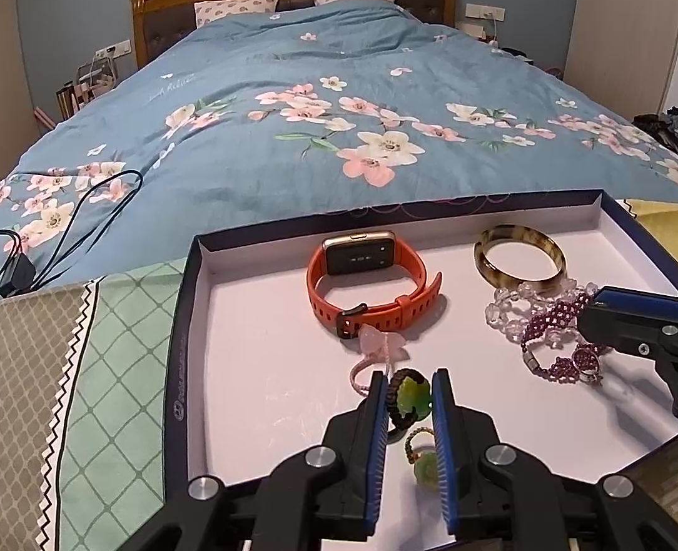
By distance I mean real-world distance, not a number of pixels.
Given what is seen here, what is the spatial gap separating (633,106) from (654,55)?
336 millimetres

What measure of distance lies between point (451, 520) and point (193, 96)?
2.891ft

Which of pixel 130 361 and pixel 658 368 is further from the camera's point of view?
pixel 130 361

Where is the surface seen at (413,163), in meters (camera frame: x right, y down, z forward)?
(0.093, -0.144, 0.473)

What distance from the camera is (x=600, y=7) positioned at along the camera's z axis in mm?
1464

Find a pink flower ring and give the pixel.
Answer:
(381, 348)

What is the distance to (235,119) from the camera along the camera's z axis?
1.814ft

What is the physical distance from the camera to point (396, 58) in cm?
105.9

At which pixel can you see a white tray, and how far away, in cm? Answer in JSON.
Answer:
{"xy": [254, 356], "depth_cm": 19.3}

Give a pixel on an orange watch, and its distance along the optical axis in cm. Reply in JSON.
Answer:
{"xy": [369, 281], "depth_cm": 22.5}

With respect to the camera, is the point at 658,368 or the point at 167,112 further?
the point at 167,112

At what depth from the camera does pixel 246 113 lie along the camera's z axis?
1.854 feet

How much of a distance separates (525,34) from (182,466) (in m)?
2.65

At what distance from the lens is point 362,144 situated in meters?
0.50

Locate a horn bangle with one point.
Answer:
(518, 256)

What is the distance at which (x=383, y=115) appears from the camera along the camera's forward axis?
0.66 meters

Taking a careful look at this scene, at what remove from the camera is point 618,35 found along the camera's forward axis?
1.41m

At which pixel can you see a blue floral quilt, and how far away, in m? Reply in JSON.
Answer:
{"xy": [341, 132], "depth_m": 0.517}

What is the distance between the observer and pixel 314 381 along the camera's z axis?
180mm

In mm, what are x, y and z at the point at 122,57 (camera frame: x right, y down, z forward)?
(-1352, -1262, 1751)

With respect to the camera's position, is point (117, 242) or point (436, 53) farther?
point (436, 53)

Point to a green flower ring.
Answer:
[425, 460]

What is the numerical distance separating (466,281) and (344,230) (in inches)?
3.16
